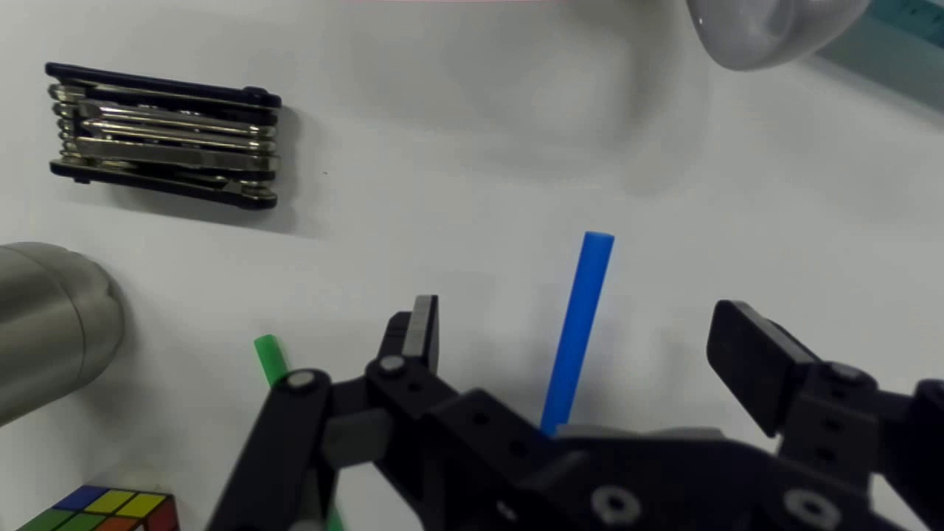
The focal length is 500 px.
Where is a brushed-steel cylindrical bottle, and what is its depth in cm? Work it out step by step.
Position in the image: (51, 324)
Edge pixels: (65, 248), (65, 395)
Size in pixels = 395 - 248 = 147 px
Physical size ≈ 6.3 cm
Distance from the camera = focal length * physical size / size in pixels = 500 * 6.3 / 147 = 21.4 cm
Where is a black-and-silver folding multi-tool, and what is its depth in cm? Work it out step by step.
Position in the image: (166, 136)
Edge pixels: (57, 124), (276, 151)
Size in pixels = sqrt((276 - 57)^2 + (151 - 124)^2) = 221 px
Physical size ≈ 8.4 cm
Distance from the camera = focal length * physical size / size in pixels = 500 * 8.4 / 221 = 19.0 cm
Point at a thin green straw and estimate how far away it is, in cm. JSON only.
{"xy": [272, 360], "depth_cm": 22.4}
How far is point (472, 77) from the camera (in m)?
0.190
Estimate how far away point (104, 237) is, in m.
0.230
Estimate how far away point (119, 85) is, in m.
0.186
